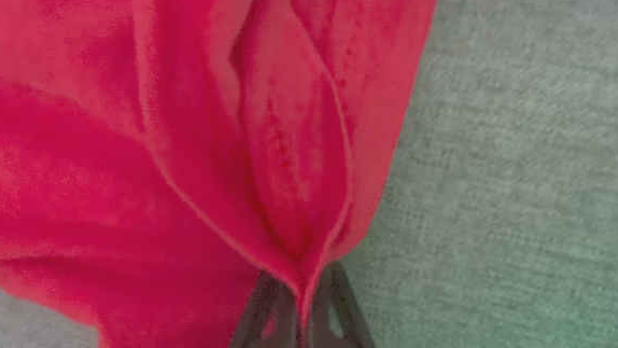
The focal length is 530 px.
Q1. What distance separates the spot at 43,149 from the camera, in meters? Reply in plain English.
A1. That's 0.095 metres.

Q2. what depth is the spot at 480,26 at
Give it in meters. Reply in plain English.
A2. Depth: 0.090 metres.

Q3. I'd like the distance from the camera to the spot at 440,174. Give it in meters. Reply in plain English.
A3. The depth is 0.092 metres.

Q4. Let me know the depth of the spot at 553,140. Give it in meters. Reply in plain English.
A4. The camera is 0.089 metres from the spot at 553,140.

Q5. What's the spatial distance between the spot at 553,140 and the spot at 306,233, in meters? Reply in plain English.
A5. Close to 0.044 metres.

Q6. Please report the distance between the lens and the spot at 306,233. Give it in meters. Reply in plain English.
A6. Somewhere near 0.088 metres.

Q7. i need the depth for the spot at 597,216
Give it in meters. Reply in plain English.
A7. Approximately 0.089 metres.

